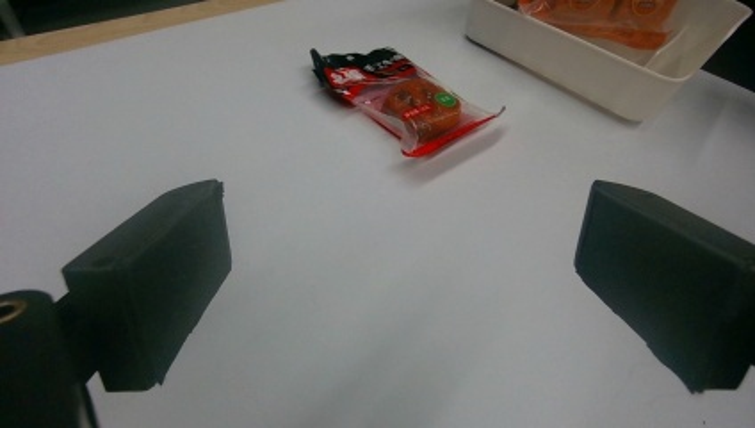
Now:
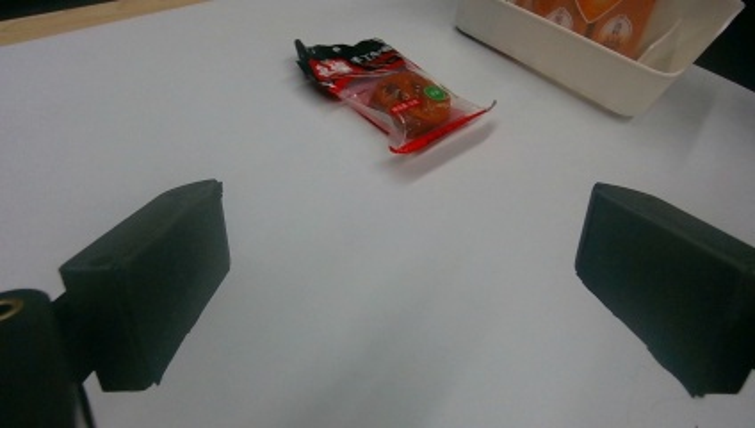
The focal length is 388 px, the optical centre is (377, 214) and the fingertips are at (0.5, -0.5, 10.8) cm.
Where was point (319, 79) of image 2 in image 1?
[334, 86]
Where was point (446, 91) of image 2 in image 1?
[456, 98]
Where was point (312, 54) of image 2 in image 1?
[327, 62]
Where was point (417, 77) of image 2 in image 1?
[428, 84]
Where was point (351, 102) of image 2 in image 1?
[365, 108]
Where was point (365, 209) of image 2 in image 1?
[378, 210]
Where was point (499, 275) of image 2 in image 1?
[506, 275]
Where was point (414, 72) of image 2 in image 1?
[425, 79]
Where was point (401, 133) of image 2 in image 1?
[413, 137]
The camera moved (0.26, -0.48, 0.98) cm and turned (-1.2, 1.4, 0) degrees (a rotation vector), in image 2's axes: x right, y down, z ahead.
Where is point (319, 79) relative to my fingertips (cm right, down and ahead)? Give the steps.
Match in image 1: (334, 86)
Lens distortion: small
With the camera's turn undone = (334, 86) rotated by (1.2, -1.4, 0) degrees = (324, 77)
Disparity in x = 324 − 319 = 5 px, too small to triangulate
Estimated depth ≈ 30.2 cm
Right of the camera = (x − centre x) × depth ÷ focal length = (319 − 377) × 30.2 ÷ 388 = -4.5 cm
Down from the camera = (y − centre y) × depth ÷ focal length = (79 − 214) × 30.2 ÷ 388 = -10.5 cm
Offset = (right, down, depth) − fingertips = (-4.5, -10.5, 30.2) − (0.5, -0.5, 10.8) = (-5.0, -10.0, 19.4) cm
Between the fingers? no
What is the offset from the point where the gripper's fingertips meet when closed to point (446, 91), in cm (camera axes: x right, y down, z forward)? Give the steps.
Match in image 1: (456, 98)
Lens distortion: small
With the camera's turn undone = (456, 98) rotated by (1.2, -1.4, 0) degrees = (447, 90)
Disparity in x = 447 − 446 = 1 px, too small to triangulate
Estimated depth ≈ 30.4 cm
Right of the camera = (x − centre x) × depth ÷ focal length = (446 − 377) × 30.4 ÷ 388 = 5.4 cm
Down from the camera = (y − centre y) × depth ÷ focal length = (91 − 214) × 30.4 ÷ 388 = -9.6 cm
Offset = (right, down, depth) − fingertips = (5.4, -9.6, 30.4) − (0.5, -0.5, 10.8) = (4.9, -9.1, 19.6) cm
Between the fingers? no
